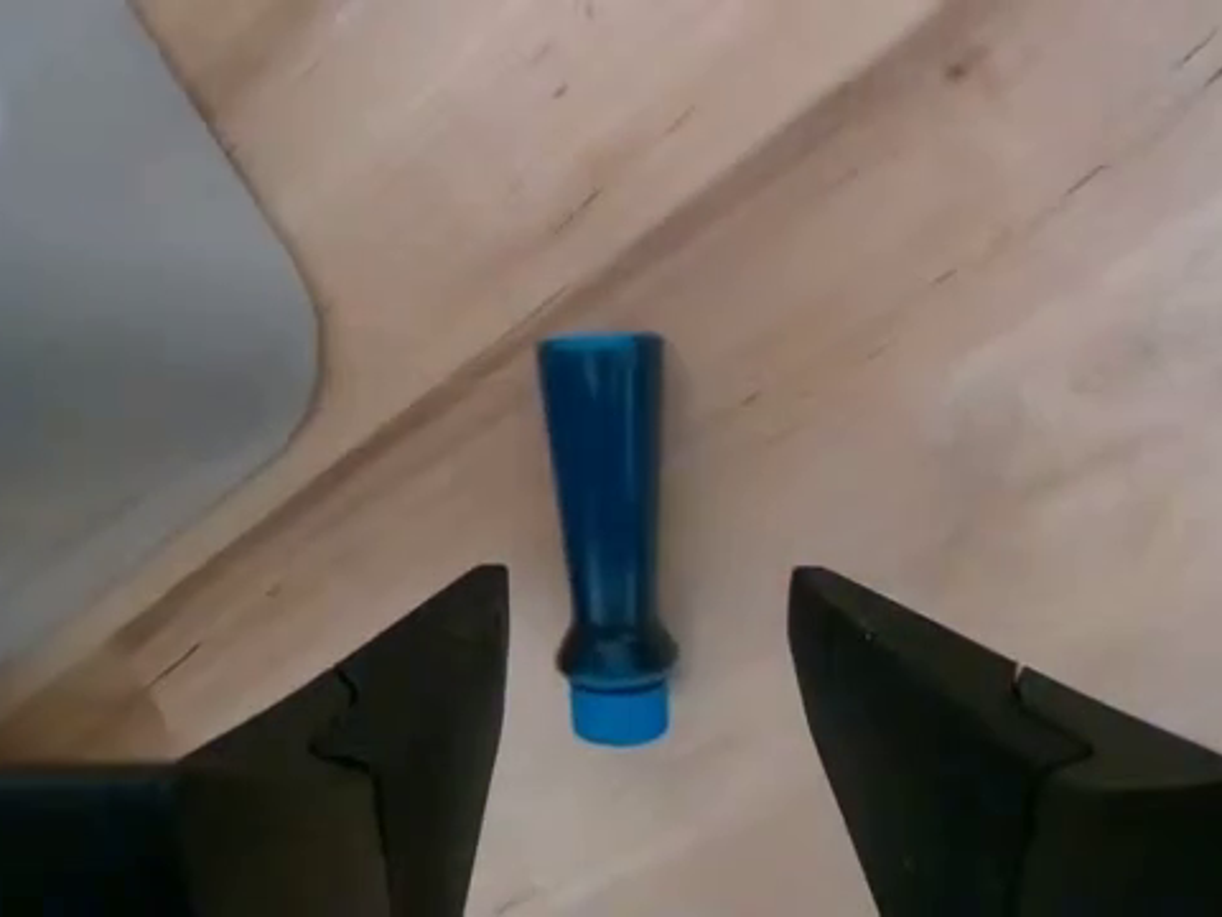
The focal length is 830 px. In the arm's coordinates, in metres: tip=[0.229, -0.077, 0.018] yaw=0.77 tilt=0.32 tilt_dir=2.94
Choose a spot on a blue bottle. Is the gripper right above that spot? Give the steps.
Blue bottle: pixel (599, 566)
Going straight down, the gripper lands at: (675, 556)
Gap right in the picture ≈ -0.011 m
Gap up in the picture ≈ 0.001 m
Picture right, in the arm's axes = (cos(yaw), sin(yaw)) = (cos(0.77), sin(0.77)) = (0.718, 0.696)
Picture up, in the arm's axes = (-sin(yaw), cos(yaw)) = (-0.696, 0.718)
Move = gap right × picture right + gap up × picture up = -0.011 × (0.718, 0.696) + 0.001 × (-0.696, 0.718) = (-0.009, -0.007) m
Target = tip + move = (0.229, -0.077) + (-0.009, -0.007) = (0.220, -0.084) m
Length of the move = √((-0.009)² + (-0.007)²) = 0.011 m
Lined up (within 0.02 m)? 0.011 < 0.02, so yes
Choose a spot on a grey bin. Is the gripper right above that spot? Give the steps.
Grey bin: pixel (92, 334)
Going straight down, the gripper lands at: (675, 556)
Gap right in the picture ≈ -0.069 m
Gap up in the picture ≈ 0.036 m
Picture right, in the arm's axes = (cos(yaw), sin(yaw)) = (cos(0.77), sin(0.77)) = (0.718, 0.696)
Picture up, in the arm's axes = (-sin(yaw), cos(yaw)) = (-0.696, 0.718)
Move = gap right × picture right + gap up × picture up = -0.069 × (0.718, 0.696) + 0.036 × (-0.696, 0.718) = (-0.075, -0.022) m
Target = tip + move = (0.229, -0.077) + (-0.075, -0.022) = (0.154, -0.099) m
Length of the move = √((-0.075)² + (-0.022)²) = 0.078 m
Lined up (within 0.02 m)? 0.078 ≥ 0.02, so no
